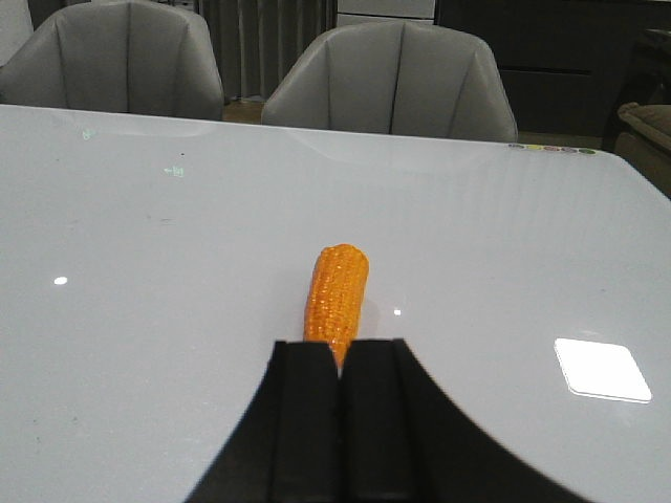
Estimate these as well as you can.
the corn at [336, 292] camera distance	15.0 inches
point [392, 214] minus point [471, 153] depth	-8.3 inches
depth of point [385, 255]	20.3 inches
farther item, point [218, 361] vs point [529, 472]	Point [218, 361]
